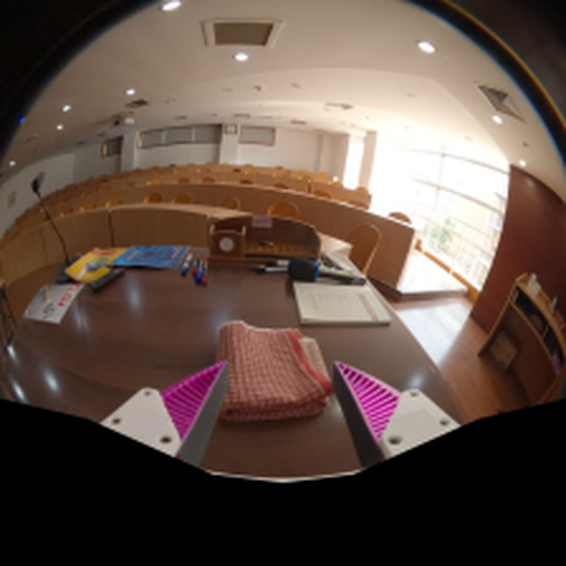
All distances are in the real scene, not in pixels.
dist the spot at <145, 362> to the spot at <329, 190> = 3926 mm
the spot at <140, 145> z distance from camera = 4852 mm
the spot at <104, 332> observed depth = 378 mm
